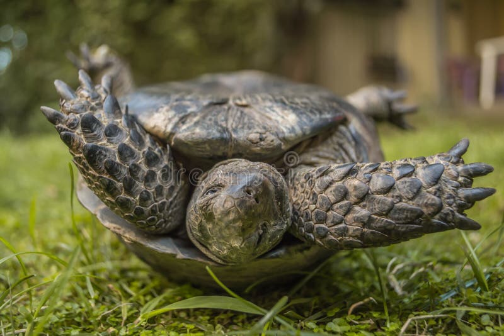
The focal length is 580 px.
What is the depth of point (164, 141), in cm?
33.6
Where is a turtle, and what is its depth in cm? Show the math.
Location: (252, 169)
Edges: (63, 141), (494, 191)
Span in pixels = sqrt((494 - 63)^2 + (191 - 141)^2) = 434 px
Physical span ≈ 23.6 cm
Distance = focal length * physical span / span in pixels = 580 * 23.6 / 434 = 31.5 cm
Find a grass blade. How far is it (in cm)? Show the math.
Location: (205, 304)
Edges: (140, 314), (259, 309)
Span in pixels = sqrt((259 - 140)^2 + (314 - 309)^2) = 119 px
Physical span ≈ 5.8 cm
Distance = focal length * physical span / span in pixels = 580 * 5.8 / 119 = 28.3 cm
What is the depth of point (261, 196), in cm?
28.5
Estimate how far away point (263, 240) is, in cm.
29.5
